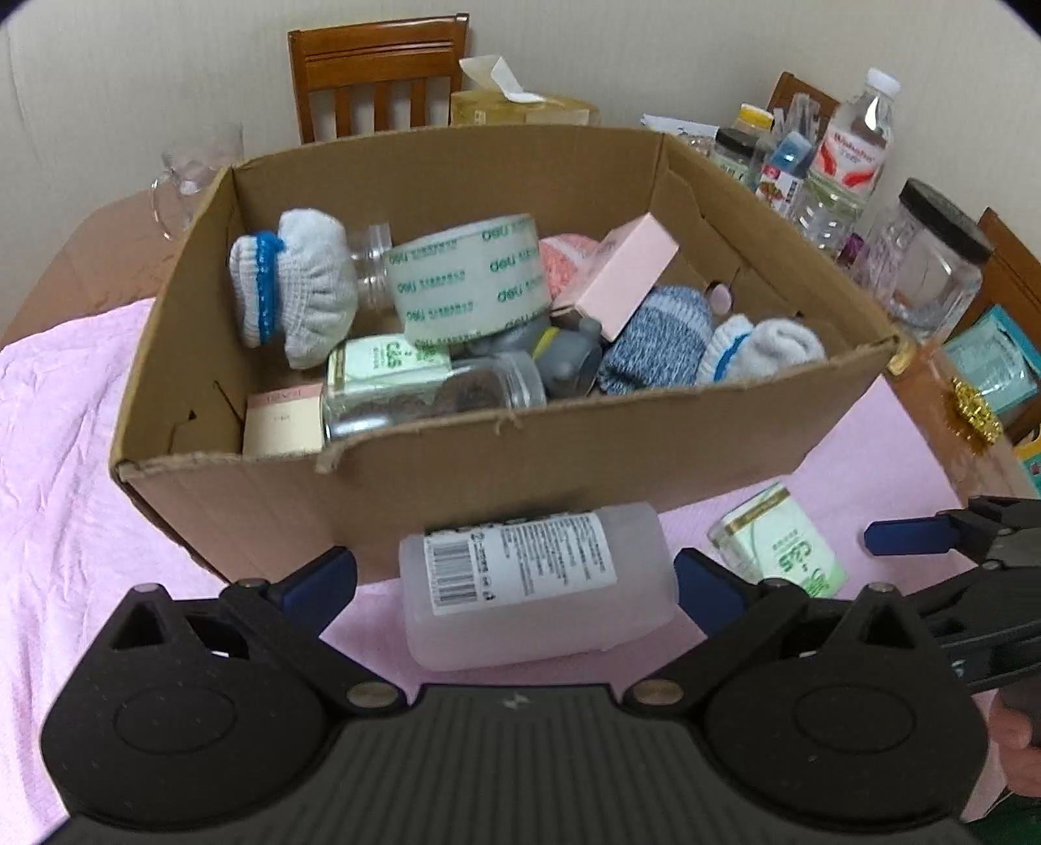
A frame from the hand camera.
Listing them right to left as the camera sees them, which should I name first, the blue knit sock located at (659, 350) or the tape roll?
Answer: the blue knit sock
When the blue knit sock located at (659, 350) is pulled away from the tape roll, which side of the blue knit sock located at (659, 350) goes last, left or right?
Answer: left
